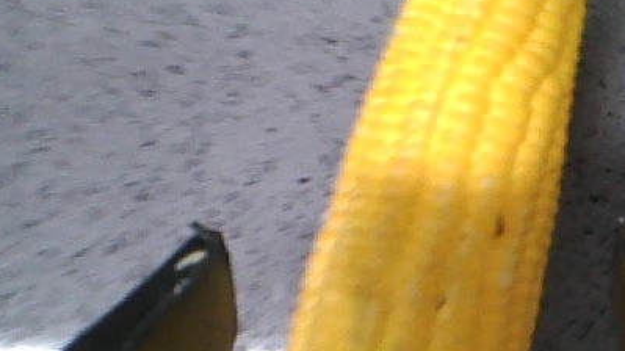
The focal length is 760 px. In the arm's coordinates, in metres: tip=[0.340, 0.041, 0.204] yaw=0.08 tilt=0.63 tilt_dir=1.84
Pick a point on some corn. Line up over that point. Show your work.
Corn: at (409, 336)
Where the gripper would land: (445, 279)
Gap right in the image ≈ -0.008 m
Gap up in the image ≈ -0.010 m
Image right, in the arm's axes = (cos(yaw), sin(yaw)) = (cos(0.08), sin(0.08)) = (0.997, 0.080)
Image up, in the arm's axes = (-sin(yaw), cos(yaw)) = (-0.080, 0.997)
Move = gap right · image right + gap up · image up = -0.008 · (0.997, 0.080) + (-0.010) · (-0.080, 0.997) = (-0.007, -0.011) m
Target = tip + move = (0.340, 0.041) + (-0.007, -0.011) = (0.333, 0.030) m
Length of the move = √((-0.007)² + (-0.011)²) = 0.013 m
Lined up to begin with (within 0.02 m)? 0.013 < 0.02, so yes
